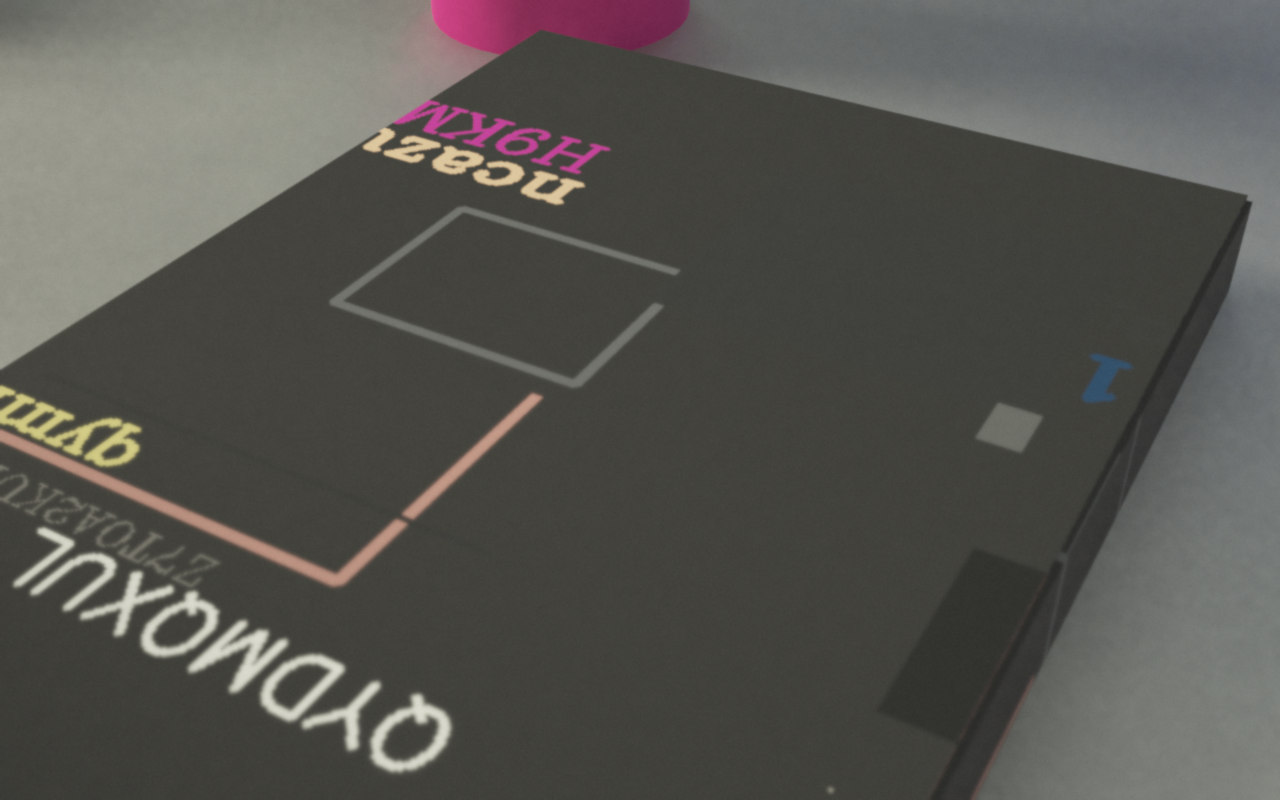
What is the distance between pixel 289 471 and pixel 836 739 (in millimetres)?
80

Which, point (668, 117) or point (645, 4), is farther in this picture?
point (645, 4)

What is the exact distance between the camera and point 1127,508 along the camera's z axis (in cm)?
22.1

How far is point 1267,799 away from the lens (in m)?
0.178

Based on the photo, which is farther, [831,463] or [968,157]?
[968,157]

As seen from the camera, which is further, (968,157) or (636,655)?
(968,157)

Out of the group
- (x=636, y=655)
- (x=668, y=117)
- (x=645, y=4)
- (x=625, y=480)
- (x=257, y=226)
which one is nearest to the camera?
(x=636, y=655)

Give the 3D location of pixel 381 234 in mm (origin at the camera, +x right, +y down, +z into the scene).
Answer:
(-42, -27, 247)

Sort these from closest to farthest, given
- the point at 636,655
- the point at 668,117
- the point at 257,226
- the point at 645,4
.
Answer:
the point at 636,655
the point at 257,226
the point at 668,117
the point at 645,4

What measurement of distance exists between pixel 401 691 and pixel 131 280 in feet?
0.437

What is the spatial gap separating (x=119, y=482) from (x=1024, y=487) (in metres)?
0.115

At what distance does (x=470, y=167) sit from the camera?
0.265 meters

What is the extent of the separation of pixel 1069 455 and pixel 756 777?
6.9cm

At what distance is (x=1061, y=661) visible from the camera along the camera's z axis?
0.196 meters

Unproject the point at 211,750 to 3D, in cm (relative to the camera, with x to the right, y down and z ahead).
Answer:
(-4.5, 3.7, 16.0)

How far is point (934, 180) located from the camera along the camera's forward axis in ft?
0.857

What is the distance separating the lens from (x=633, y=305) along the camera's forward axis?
0.230m

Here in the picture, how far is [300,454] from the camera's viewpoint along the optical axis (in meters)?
0.200

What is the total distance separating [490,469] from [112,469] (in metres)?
0.049

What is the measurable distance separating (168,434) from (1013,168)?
0.148 m

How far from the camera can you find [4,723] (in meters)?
0.163

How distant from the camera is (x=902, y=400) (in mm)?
210

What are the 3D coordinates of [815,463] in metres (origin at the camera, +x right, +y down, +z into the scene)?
(0.023, 0.008, 0.199)
